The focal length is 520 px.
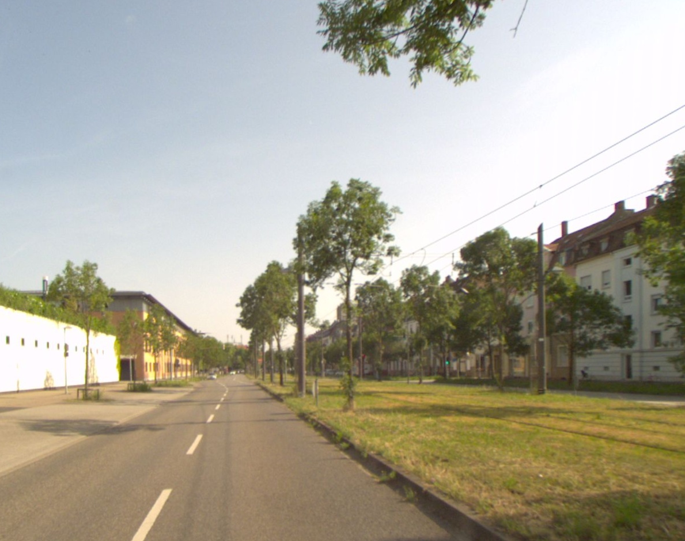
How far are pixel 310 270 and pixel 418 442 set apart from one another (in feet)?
21.3

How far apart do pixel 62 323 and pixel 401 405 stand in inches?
1297

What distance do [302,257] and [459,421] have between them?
7.13 meters

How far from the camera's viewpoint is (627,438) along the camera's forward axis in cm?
1097

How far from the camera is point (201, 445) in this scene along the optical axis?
11.0 m

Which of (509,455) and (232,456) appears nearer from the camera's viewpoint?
(509,455)

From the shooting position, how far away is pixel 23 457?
930cm

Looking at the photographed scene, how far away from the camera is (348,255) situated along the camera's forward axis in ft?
54.0

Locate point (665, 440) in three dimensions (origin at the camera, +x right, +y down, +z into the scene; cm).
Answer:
(613, 337, 1088)

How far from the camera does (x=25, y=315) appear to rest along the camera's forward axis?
33232 mm

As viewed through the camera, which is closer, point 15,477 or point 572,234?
point 15,477

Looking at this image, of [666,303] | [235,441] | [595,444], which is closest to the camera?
[666,303]

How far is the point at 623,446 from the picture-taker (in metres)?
9.93

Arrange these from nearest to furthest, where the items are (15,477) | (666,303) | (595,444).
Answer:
(666,303)
(15,477)
(595,444)

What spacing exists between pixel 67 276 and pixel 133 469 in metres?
21.9

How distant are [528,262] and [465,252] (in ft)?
12.4

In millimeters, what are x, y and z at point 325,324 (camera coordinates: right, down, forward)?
(-1138, 2985, 28589)

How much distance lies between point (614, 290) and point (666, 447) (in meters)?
48.9

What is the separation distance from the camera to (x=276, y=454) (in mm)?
9584

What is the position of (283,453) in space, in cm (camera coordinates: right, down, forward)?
(-118, 353, 972)

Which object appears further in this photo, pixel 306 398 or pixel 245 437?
pixel 306 398

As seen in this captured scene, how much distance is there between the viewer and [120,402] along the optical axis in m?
25.2

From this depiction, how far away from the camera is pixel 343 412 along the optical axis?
51.7 ft
